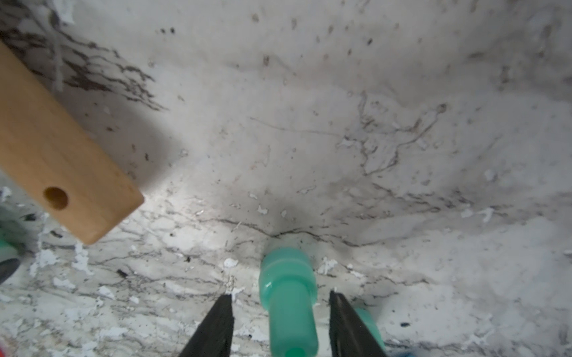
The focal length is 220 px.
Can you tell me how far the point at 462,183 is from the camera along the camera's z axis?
0.106m

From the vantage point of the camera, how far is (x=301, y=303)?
8.7 cm

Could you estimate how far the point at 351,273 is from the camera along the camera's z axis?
0.389 feet

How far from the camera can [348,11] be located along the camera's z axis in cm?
7.7

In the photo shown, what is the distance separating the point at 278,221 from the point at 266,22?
7.3 cm

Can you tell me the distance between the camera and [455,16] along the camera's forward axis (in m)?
0.081

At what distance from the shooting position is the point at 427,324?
13.9 centimetres

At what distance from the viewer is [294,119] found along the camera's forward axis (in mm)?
88

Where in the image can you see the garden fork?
[41,149]

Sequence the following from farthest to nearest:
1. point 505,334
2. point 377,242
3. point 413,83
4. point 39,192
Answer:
point 505,334 → point 377,242 → point 413,83 → point 39,192

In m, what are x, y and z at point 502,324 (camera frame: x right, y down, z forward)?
(0.136, 0.086, 0.147)

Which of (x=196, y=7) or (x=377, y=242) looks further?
(x=377, y=242)

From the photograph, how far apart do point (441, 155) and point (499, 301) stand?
0.346 feet

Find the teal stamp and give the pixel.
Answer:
(287, 312)

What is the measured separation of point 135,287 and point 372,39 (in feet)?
0.483

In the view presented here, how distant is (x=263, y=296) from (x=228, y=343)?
0.021m

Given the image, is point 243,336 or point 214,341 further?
point 243,336

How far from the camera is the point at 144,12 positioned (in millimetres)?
71

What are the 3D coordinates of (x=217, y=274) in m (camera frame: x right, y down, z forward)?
(-0.035, 0.045, 0.111)
